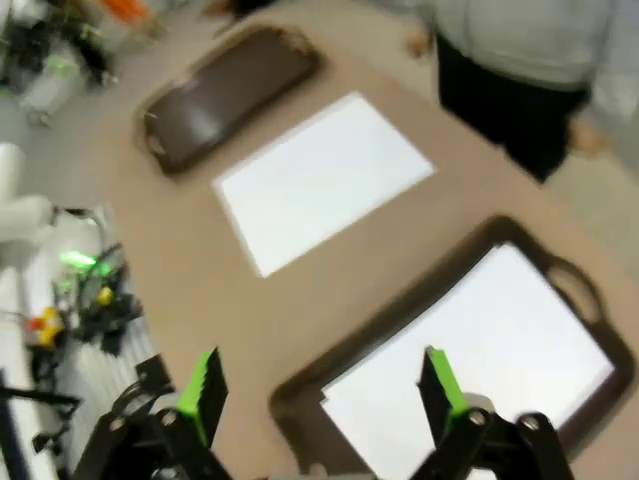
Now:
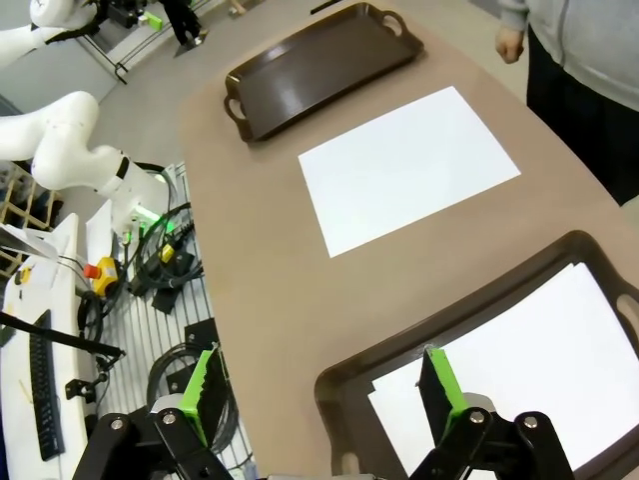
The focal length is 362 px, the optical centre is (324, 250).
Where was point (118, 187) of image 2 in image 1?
[51, 235]
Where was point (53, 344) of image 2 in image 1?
[12, 402]
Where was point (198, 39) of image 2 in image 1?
[116, 78]
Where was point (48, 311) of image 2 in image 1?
[2, 369]
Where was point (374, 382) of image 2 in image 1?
[324, 390]
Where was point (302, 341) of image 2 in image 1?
[248, 362]
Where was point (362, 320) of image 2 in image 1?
[303, 332]
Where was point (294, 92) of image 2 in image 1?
[209, 120]
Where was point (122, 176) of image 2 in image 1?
[53, 224]
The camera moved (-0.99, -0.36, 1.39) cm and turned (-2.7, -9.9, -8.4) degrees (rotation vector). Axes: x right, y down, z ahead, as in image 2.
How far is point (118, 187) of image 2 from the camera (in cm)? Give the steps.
In image 1: (51, 235)
Lens distortion: too large to triangulate
Depth ≈ 76.5 cm
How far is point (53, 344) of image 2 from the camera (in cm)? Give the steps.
In image 1: (12, 402)
Lens distortion: too large to triangulate
Depth ≈ 79.2 cm
